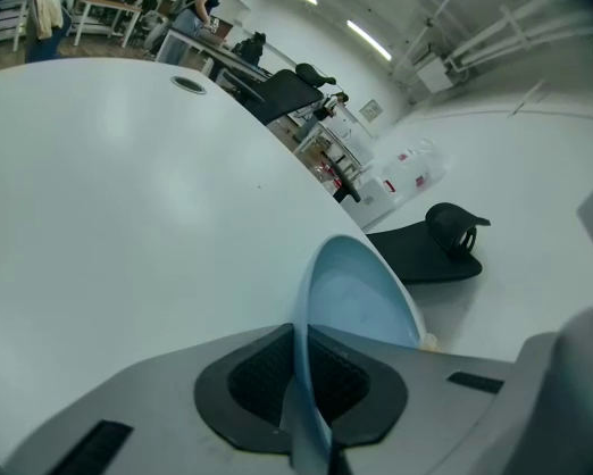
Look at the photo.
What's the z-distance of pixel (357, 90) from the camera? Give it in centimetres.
approximately 382.9 cm
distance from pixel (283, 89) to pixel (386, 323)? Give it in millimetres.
approximately 1357 mm
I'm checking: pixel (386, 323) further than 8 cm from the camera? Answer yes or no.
yes
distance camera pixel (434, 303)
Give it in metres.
approximately 0.489 m
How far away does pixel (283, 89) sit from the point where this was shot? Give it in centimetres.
approximately 95.5 cm
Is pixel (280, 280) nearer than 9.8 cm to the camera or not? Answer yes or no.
no
